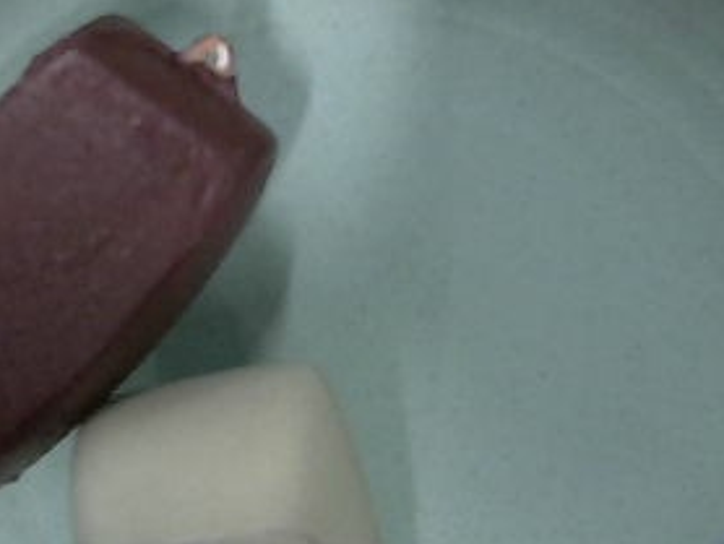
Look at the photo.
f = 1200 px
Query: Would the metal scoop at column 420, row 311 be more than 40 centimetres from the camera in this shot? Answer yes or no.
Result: I can't spot any metal scoop.
Query: Work out how far the pale green plate at column 634, row 110 is from the camera's viewpoint. Answer in cm. Reply in plain English.
Result: The pale green plate at column 634, row 110 has a depth from the camera of 18.9 centimetres.
Query: What's the distance between pixel column 634, row 318 and pixel column 553, row 165? Answer in cm. Reply in plain English.
Result: The direct distance between pixel column 634, row 318 and pixel column 553, row 165 works out to 2.7 centimetres.
Query: What distance separates pixel column 602, row 95 from the camera? Answer in cm. Reply in plain English.
Result: The estimated depth of pixel column 602, row 95 from the camera is 18.8 centimetres.
